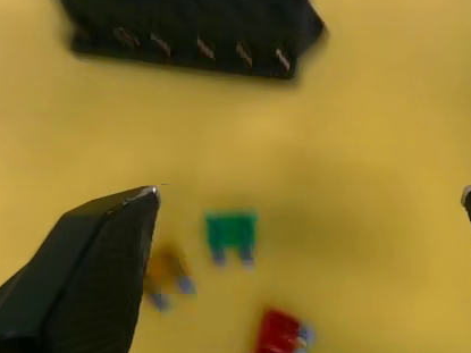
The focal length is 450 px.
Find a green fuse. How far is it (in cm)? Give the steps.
Pixel: (229, 234)
Edge pixels: (207, 238), (255, 238)
Apparent span = 255 - 207 = 48 px
True span ≈ 1.8 cm
Distance = focal length × true span / apparent span = 450 × 1.8 / 48 = 16.9 cm
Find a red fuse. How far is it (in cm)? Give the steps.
Pixel: (282, 341)
Edge pixels: (256, 336), (309, 345)
Apparent span = √((309 - 256)² + (345 - 336)²) = 54 px
True span ≈ 1.8 cm
Distance = focal length × true span / apparent span = 450 × 1.8 / 54 = 15.0 cm
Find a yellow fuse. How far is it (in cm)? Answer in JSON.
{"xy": [168, 271], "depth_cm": 15.3}
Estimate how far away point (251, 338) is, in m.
0.15
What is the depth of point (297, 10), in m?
0.17
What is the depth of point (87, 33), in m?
0.18
